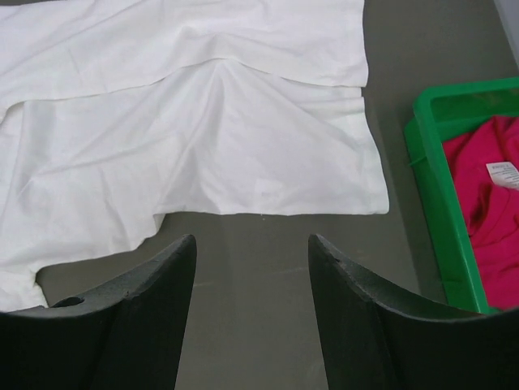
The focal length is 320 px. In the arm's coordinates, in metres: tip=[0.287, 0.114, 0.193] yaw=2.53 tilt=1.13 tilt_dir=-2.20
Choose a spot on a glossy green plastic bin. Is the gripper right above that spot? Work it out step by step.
Glossy green plastic bin: pixel (449, 111)
Going straight down, the gripper lands at: (248, 262)
Offset right in the picture ≈ 0.216 m
Offset up in the picture ≈ 0.159 m
Picture right, in the arm's axes = (cos(yaw), sin(yaw)) = (cos(2.53), sin(2.53)) = (-0.819, 0.574)
Picture up, in the arm's axes = (-sin(yaw), cos(yaw)) = (-0.574, -0.819)
Move = offset right · picture right + offset up · picture up = 0.216 · (-0.819, 0.574) + 0.159 · (-0.574, -0.819) = (-0.268, -0.006) m
Target = tip + move = (0.287, 0.114) + (-0.268, -0.006) = (0.019, 0.108) m
Distance to move = √((-0.268)² + (-0.006)²) = 0.268 m
Lined up (within 0.02 m)? 0.268 ≥ 0.02, so no
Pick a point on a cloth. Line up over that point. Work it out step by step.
Cloth: pixel (147, 109)
Going straight down, the gripper lands at: (248, 262)
Offset right in the picture ≈ -0.113 m
Offset up in the picture ≈ 0.164 m
Picture right, in the arm's axes = (cos(yaw), sin(yaw)) = (cos(2.53), sin(2.53)) = (-0.819, 0.574)
Picture up, in the arm's axes = (-sin(yaw), cos(yaw)) = (-0.574, -0.819)
Move = offset right · picture right + offset up · picture up = -0.113 · (-0.819, 0.574) + 0.164 · (-0.574, -0.819) = (-0.002, -0.199) m
Target = tip + move = (0.287, 0.114) + (-0.002, -0.199) = (0.285, -0.085) m
Distance to move = √((-0.002)² + (-0.199)²) = 0.199 m
Lined up already (within 0.02 m)? 0.199 ≥ 0.02, so no
